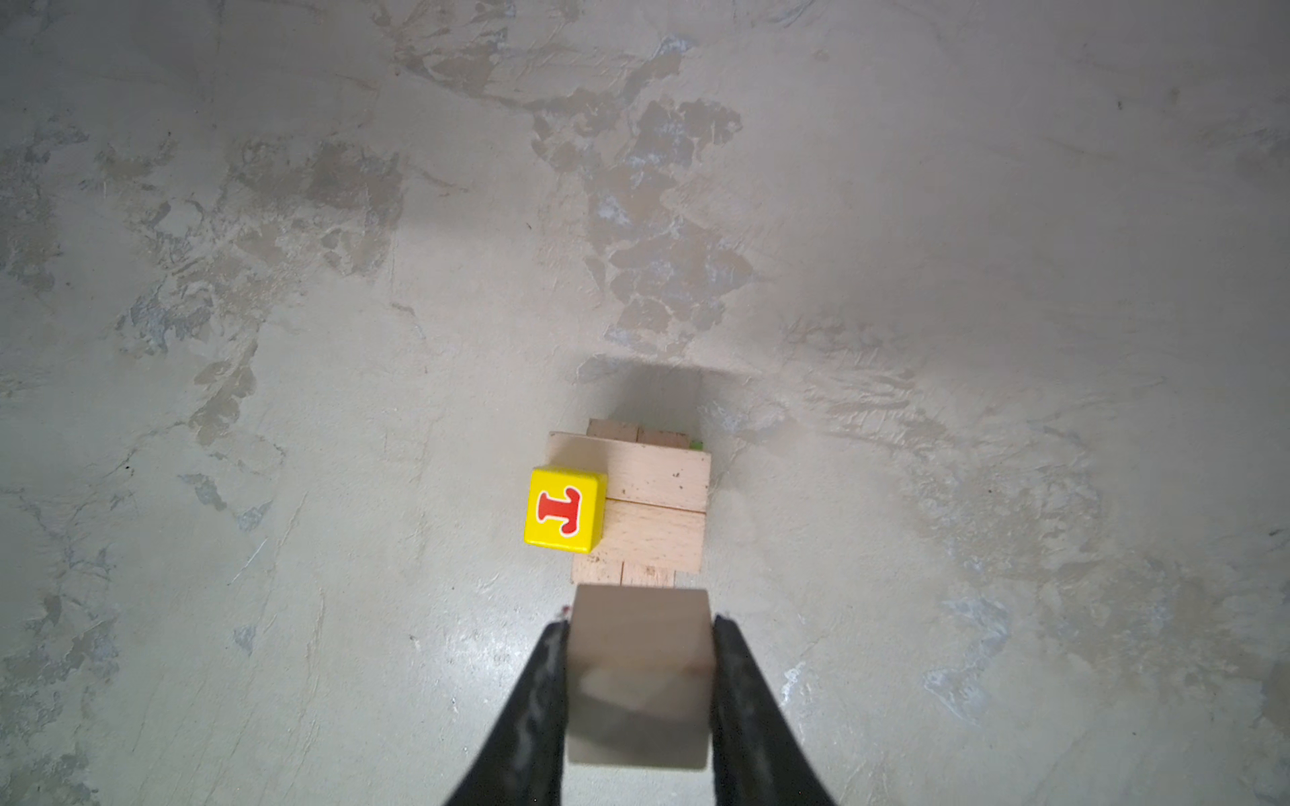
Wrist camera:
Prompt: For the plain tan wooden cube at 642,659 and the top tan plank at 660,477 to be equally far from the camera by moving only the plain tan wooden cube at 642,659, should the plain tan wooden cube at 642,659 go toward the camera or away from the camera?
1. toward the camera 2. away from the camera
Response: 2

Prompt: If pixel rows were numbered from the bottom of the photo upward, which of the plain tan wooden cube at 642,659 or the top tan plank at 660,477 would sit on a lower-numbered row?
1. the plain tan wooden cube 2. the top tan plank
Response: 1

